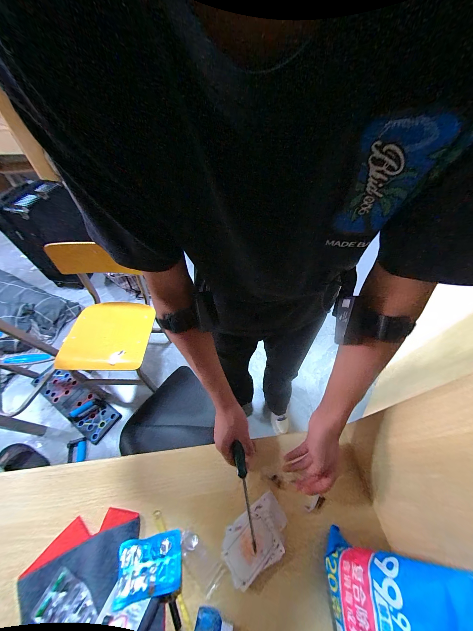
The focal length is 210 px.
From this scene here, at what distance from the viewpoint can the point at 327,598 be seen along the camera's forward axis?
33.6 centimetres

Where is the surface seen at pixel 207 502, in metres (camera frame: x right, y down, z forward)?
(-0.055, 0.356, 0.403)

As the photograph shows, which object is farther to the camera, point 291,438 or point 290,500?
point 291,438

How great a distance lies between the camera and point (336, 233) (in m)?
0.240

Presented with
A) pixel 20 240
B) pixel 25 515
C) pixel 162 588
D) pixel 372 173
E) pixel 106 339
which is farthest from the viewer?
pixel 20 240

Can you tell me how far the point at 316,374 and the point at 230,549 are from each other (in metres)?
1.076

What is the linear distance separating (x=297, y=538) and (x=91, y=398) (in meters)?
1.190

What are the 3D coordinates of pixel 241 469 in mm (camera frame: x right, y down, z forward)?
(10, 285, 392)

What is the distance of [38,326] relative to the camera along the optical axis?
1.280 metres

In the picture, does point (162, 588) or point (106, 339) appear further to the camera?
point (106, 339)

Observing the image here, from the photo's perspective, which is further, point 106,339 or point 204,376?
point 106,339

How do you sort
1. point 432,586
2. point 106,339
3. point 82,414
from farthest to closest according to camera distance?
point 82,414
point 106,339
point 432,586

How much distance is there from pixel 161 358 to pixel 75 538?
101.9cm

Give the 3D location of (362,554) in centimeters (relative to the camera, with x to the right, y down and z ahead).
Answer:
(18.4, 34.7, 30.7)

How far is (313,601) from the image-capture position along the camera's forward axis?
333mm

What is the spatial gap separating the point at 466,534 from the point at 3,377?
71.01 inches

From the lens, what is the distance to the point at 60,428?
1.086 metres

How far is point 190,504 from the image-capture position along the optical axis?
1.316 ft

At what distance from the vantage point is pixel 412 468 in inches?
12.17

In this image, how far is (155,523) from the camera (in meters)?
0.378

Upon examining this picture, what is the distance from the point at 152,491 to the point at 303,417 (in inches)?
36.82

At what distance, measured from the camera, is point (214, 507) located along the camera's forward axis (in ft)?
1.304

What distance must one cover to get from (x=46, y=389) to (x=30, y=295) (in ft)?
2.297
